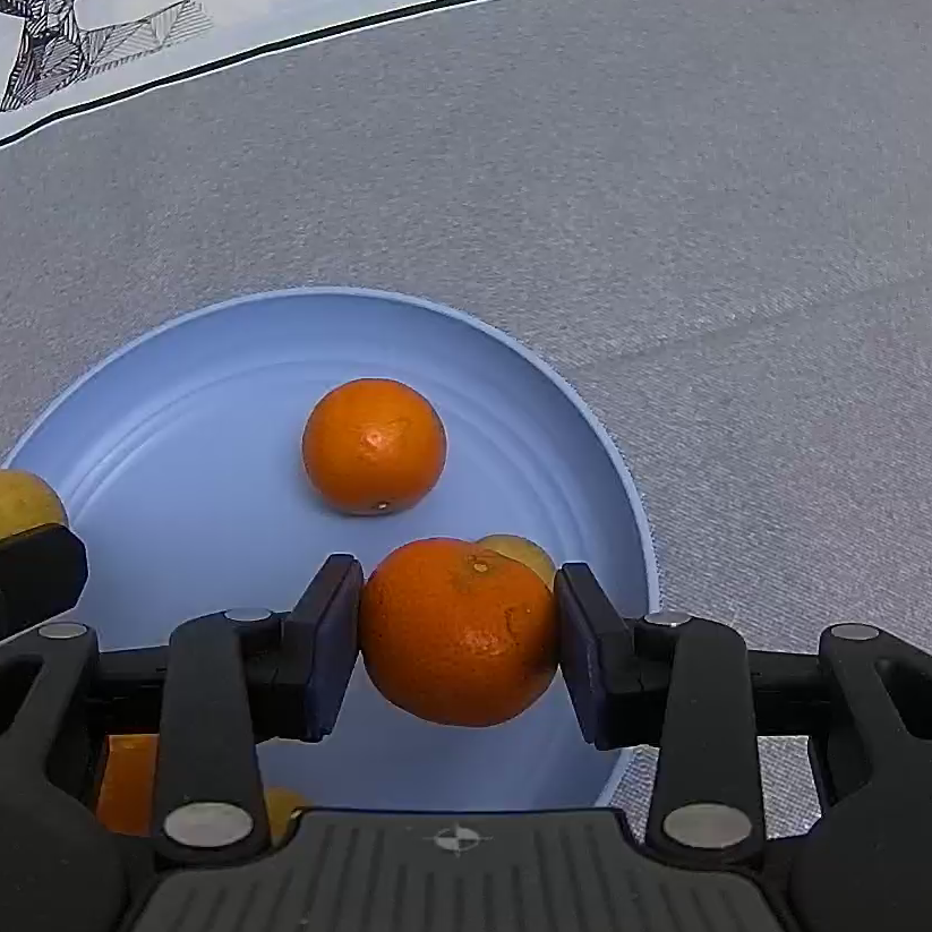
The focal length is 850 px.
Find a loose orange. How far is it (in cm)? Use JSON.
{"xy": [372, 443], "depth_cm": 21.8}
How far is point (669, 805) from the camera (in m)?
0.061
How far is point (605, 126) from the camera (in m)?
0.315
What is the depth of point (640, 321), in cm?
26.6
